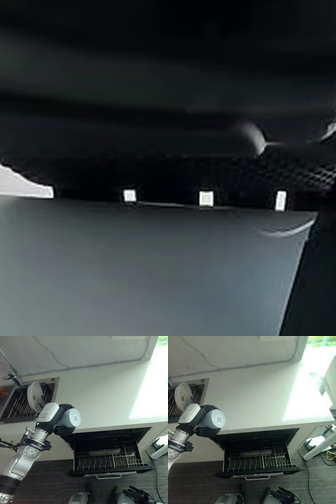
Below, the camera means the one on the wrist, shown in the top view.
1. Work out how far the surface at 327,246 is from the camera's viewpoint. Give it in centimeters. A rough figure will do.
I'd say 7 cm.
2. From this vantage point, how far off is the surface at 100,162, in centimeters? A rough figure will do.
Depth: 9 cm.
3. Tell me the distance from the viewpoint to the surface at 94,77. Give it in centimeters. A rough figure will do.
The surface at 94,77 sits about 6 cm away.
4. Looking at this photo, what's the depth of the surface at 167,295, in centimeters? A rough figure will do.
Close to 8 cm.
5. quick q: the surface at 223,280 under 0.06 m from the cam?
no
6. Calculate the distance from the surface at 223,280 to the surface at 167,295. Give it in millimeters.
Approximately 10 mm.
